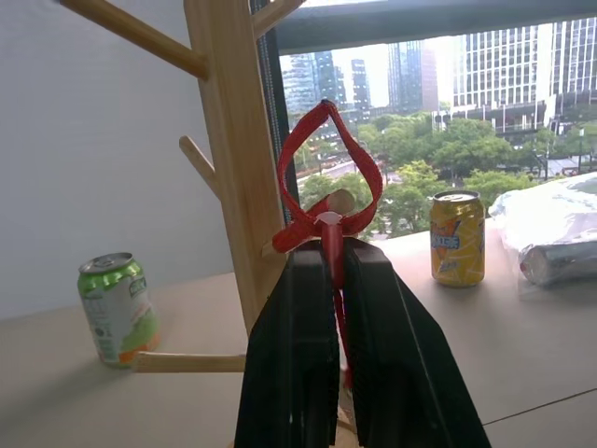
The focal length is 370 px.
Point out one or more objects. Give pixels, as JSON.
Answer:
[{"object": "red keychain", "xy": [328, 172]}]

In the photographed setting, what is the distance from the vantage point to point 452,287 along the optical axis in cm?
46.5

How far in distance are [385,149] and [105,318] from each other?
0.81 metres

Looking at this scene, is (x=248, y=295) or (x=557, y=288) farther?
(x=557, y=288)

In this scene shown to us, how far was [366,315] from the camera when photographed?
0.07 meters

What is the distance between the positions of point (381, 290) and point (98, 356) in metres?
0.45

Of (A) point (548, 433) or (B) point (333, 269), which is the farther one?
(A) point (548, 433)

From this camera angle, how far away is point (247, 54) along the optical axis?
15.7cm

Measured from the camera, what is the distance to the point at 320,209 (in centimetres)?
10.9

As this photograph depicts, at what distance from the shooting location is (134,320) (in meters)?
0.37

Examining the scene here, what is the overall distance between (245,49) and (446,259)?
36.4cm

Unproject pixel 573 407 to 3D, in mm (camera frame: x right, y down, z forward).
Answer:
(203, 135, 269)

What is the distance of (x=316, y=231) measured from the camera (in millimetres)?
103

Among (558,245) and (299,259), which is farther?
(558,245)

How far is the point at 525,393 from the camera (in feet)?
0.94

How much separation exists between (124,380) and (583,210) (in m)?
0.59

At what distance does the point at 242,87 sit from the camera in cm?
15.7

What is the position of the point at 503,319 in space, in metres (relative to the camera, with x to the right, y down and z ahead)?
(0.218, 0.100, 0.388)
